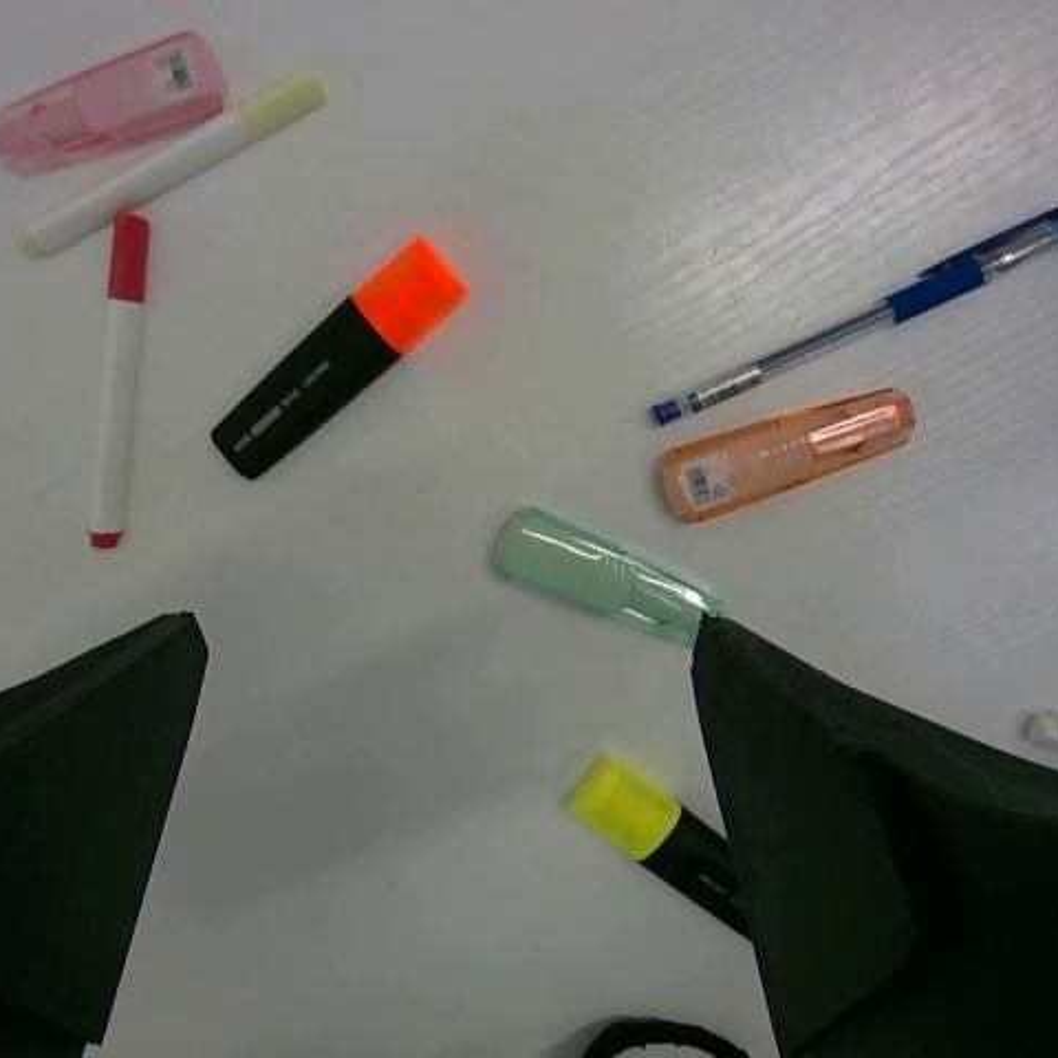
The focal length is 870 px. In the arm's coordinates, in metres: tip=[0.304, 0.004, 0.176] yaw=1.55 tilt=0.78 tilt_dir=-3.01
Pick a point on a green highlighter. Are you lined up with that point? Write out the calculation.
Green highlighter: at (602, 574)
Where the gripper would land if lowered straight down: (522, 535)
Offset right in the image ≈ 0.028 m
Offset up in the image ≈ -0.014 m
Image right, in the arm's axes = (cos(yaw), sin(yaw)) = (cos(1.55), sin(1.55)) = (0.021, 1.000)
Image up, in the arm's axes = (-sin(yaw), cos(yaw)) = (-1.000, 0.021)
Move = offset right × image right + offset up × image up = 0.028 × (0.021, 1.000) + (-0.014) × (-1.000, 0.021) = (0.015, 0.028) m
New position = tip + move = (0.304, 0.004) + (0.015, 0.028) = (0.319, 0.032) m
Length of the move = √(0.015² + 0.028²) = 0.032 m
Lined up (within 0.02 m)? 0.032 ≥ 0.02, so no
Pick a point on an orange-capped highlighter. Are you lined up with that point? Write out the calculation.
Orange-capped highlighter: at (342, 358)
Where the gripper would land if lowered straight down: (522, 535)
Offset right in the image ≈ -0.060 m
Offset up in the image ≈ 0.062 m
Image right, in the arm's axes = (cos(yaw), sin(yaw)) = (cos(1.55), sin(1.55)) = (0.021, 1.000)
Image up, in the arm's axes = (-sin(yaw), cos(yaw)) = (-1.000, 0.021)
Move = offset right × image right + offset up × image up = -0.060 × (0.021, 1.000) + 0.062 × (-1.000, 0.021) = (-0.063, -0.059) m
New position = tip + move = (0.304, 0.004) + (-0.063, -0.059) = (0.241, -0.055) m
Length of the move = √((-0.063)² + (-0.059)²) = 0.086 m
Lined up (within 0.02 m)? 0.086 ≥ 0.02, so no
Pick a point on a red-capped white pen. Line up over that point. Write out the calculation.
Red-capped white pen: at (113, 380)
Where the gripper would land if lowered straight down: (522, 535)
Offset right in the image ≈ -0.149 m
Offset up in the image ≈ 0.057 m
Image right, in the arm's axes = (cos(yaw), sin(yaw)) = (cos(1.55), sin(1.55)) = (0.021, 1.000)
Image up, in the arm's axes = (-sin(yaw), cos(yaw)) = (-1.000, 0.021)
Move = offset right × image right + offset up × image up = -0.149 × (0.021, 1.000) + 0.057 × (-1.000, 0.021) = (-0.060, -0.148) m
New position = tip + move = (0.304, 0.004) + (-0.060, -0.148) = (0.244, -0.144) m
Length of the move = √((-0.060)² + (-0.148)²) = 0.160 m
Already lined up (within 0.02 m)? 0.160 ≥ 0.02, so no
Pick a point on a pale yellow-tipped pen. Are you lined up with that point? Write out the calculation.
Pale yellow-tipped pen: at (173, 166)
Where the gripper would land if lowered straight down: (522, 535)
Offset right in the image ≈ -0.122 m
Offset up in the image ≈ 0.130 m
Image right, in the arm's axes = (cos(yaw), sin(yaw)) = (cos(1.55), sin(1.55)) = (0.021, 1.000)
Image up, in the arm's axes = (-sin(yaw), cos(yaw)) = (-1.000, 0.021)
Move = offset right × image right + offset up × image up = -0.122 × (0.021, 1.000) + 0.130 × (-1.000, 0.021) = (-0.133, -0.119) m
New position = tip + move = (0.304, 0.004) + (-0.133, -0.119) = (0.171, -0.115) m
Length of the move = √((-0.133)² + (-0.119)²) = 0.178 m
Lined up (within 0.02 m)? 0.178 ≥ 0.02, so no
